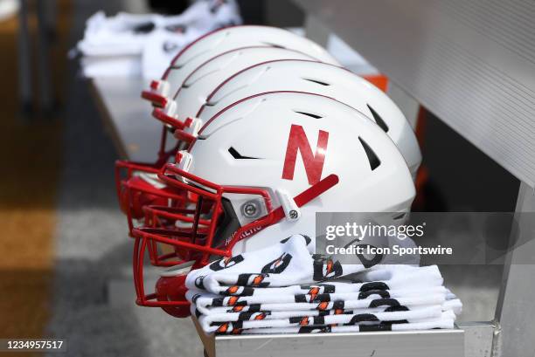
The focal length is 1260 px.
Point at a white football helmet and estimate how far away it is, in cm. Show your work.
Position in the image: (272, 181)
Opposite edges: (135, 243), (382, 131)
Apparent span = √((382 − 135)² + (243 − 131)²) = 271 px
Physical span ≈ 31.2 cm
Distance = focal length × physical span ÷ apparent span = 1260 × 31.2 ÷ 271 = 145.1 cm
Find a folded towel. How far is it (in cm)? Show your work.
Position in the image: (321, 318)
Opposite edges: (198, 321), (454, 314)
Apparent span = √((454 − 198)² + (321 − 314)²) = 256 px
Physical span ≈ 26.5 cm
Distance = focal length × physical span ÷ apparent span = 1260 × 26.5 ÷ 256 = 130.4 cm
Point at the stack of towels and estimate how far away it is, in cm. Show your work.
Position in the image: (315, 295)
Opposite edges: (189, 290), (459, 300)
Apparent span = √((459 − 189)² + (300 − 290)²) = 270 px
Physical span ≈ 28.4 cm
Distance = focal length × physical span ÷ apparent span = 1260 × 28.4 ÷ 270 = 132.5 cm
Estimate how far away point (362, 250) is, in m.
1.416
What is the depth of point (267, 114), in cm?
146.4
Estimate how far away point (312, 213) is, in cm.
145.0
